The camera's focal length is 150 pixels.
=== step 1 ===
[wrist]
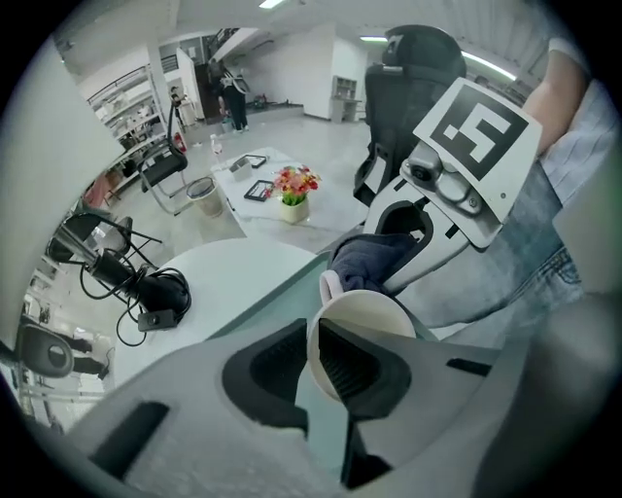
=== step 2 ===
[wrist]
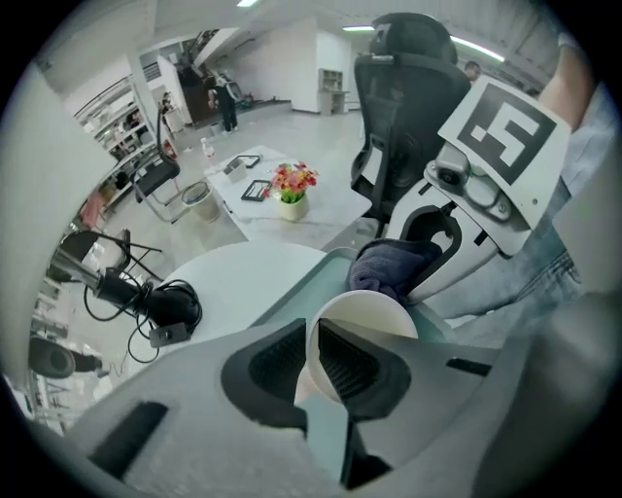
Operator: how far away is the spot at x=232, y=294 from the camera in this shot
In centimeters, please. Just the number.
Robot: 19.7
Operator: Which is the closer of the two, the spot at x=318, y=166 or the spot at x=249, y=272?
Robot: spot at x=249, y=272
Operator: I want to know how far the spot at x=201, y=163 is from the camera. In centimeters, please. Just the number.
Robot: 187.8
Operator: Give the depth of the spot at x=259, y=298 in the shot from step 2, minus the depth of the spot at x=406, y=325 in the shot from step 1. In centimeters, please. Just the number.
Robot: 8.4
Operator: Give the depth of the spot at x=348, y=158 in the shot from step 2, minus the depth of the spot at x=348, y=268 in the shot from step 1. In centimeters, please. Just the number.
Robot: 177.2
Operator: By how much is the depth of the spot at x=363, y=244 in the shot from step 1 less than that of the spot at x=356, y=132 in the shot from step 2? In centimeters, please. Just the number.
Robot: 240.1
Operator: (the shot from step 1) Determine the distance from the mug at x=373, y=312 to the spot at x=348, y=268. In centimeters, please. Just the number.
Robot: 4.7
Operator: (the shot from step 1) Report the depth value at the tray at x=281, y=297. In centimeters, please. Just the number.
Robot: 19.8
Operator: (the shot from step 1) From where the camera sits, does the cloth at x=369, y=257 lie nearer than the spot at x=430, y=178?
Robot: no
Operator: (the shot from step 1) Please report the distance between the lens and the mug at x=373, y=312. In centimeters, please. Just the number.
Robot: 12.1
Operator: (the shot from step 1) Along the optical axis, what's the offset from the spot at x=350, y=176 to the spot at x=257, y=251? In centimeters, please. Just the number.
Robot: -154.4
